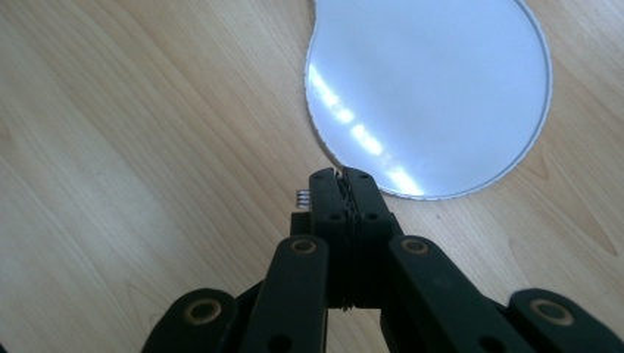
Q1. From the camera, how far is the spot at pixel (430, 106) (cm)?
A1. 22.0 centimetres

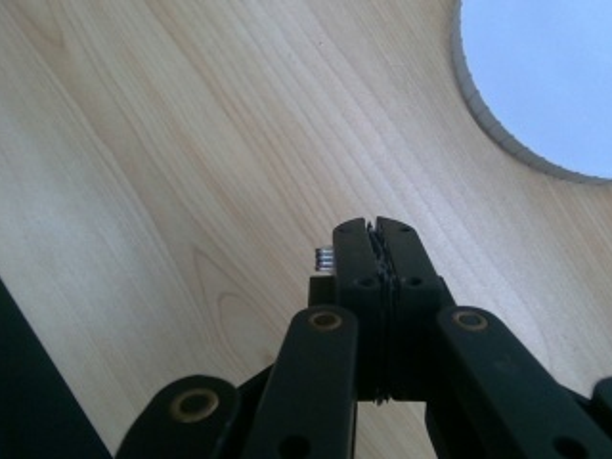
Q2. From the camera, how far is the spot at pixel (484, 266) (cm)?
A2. 22.5 centimetres

